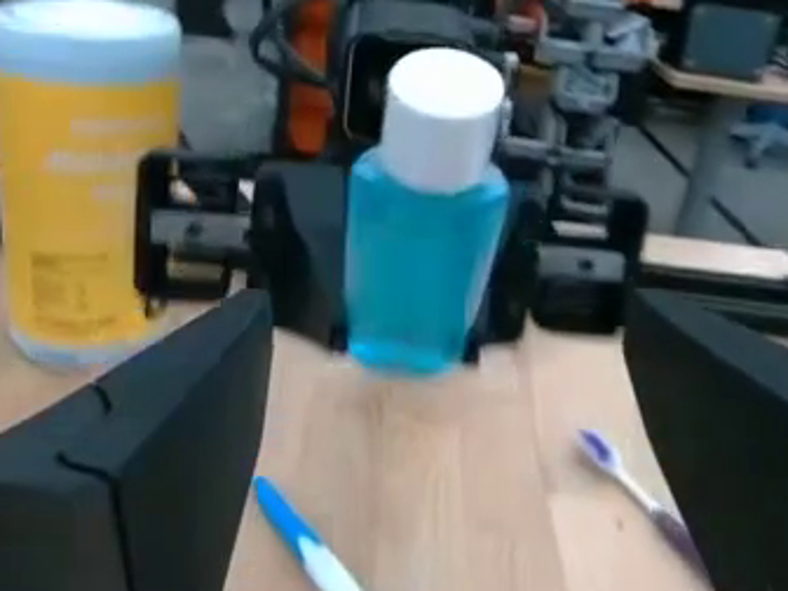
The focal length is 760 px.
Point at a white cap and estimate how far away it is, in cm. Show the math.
Pixel: (446, 90)
Edges: (433, 190), (450, 51)
Apparent size = sqrt((450 - 433)**2 + (190 - 51)**2) = 140 px
Actual size ~ 2.8 cm
Distance = focal length * actual size / apparent size = 760 * 2.8 / 140 = 15.2 cm
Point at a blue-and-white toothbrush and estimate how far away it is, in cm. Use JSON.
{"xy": [601, 453], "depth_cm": 44.8}
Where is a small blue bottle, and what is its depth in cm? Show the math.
Pixel: (430, 188)
Edges: (350, 208), (505, 216)
Apparent size = sqrt((505 - 350)**2 + (216 - 208)**2) = 155 px
Actual size ~ 3.4 cm
Distance = focal length * actual size / apparent size = 760 * 3.4 / 155 = 16.7 cm
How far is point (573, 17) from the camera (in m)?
2.091
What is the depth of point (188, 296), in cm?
28.4
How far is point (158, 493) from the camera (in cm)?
6.6
